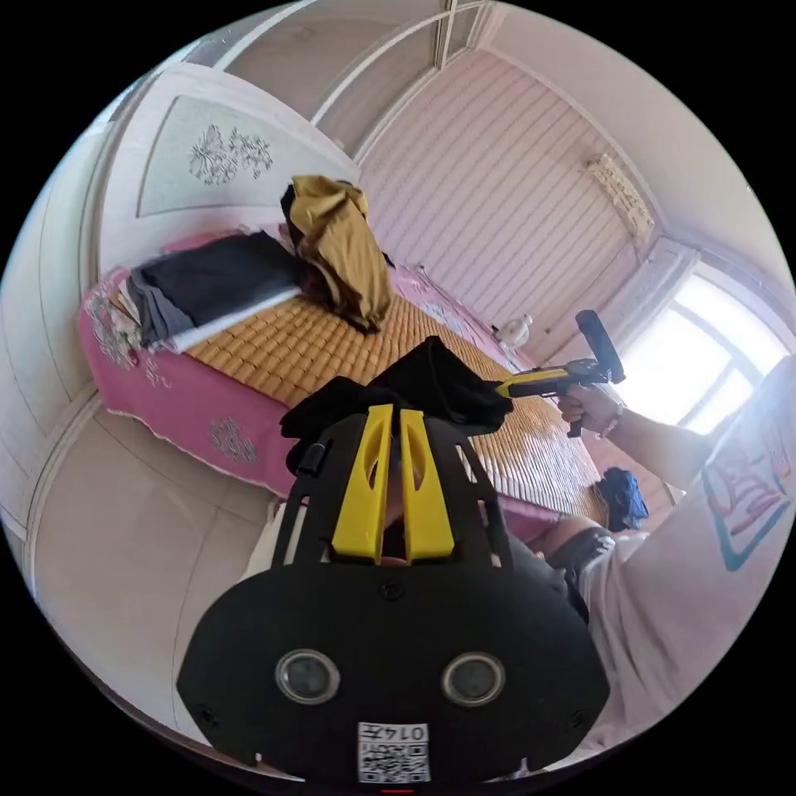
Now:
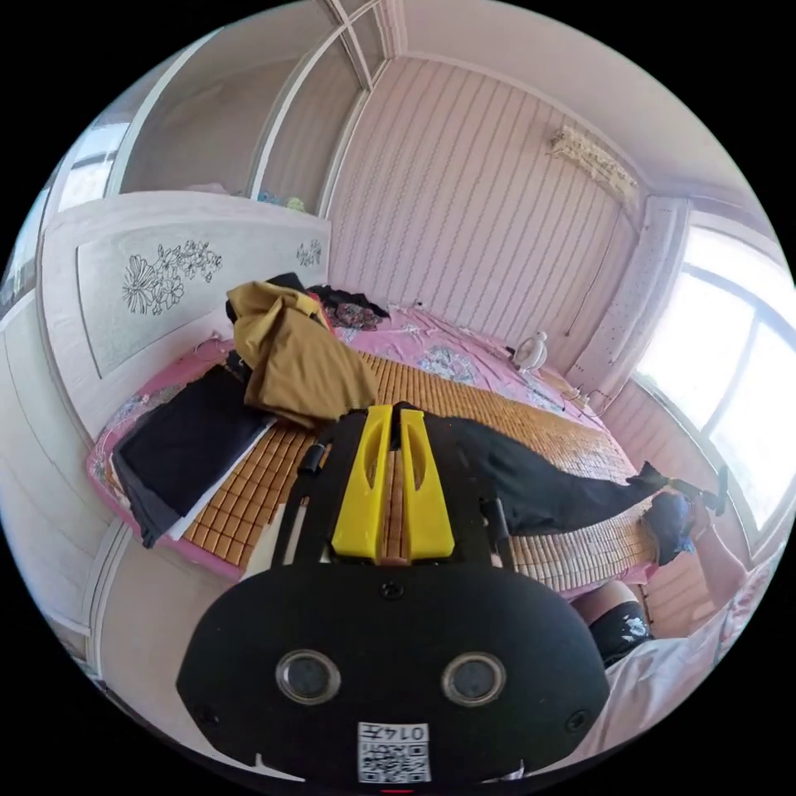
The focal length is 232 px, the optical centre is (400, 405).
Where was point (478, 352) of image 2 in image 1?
[467, 319]
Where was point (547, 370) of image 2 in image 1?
[523, 356]
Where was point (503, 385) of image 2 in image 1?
[486, 348]
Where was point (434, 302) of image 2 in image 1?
[435, 269]
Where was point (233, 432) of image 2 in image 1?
[270, 277]
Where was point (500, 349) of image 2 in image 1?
[486, 325]
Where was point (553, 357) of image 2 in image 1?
[530, 349]
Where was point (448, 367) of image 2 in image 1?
[442, 317]
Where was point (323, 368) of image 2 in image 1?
[361, 254]
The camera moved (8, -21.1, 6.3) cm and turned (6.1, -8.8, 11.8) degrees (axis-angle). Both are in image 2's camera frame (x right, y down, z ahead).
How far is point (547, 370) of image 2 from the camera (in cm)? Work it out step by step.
In image 1: (523, 356)
Lens distortion: too large to triangulate
Depth by eye ≈ 179.7 cm
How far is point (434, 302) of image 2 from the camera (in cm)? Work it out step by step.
In image 1: (435, 269)
Lens distortion: too large to triangulate
Depth by eye ≈ 191.5 cm
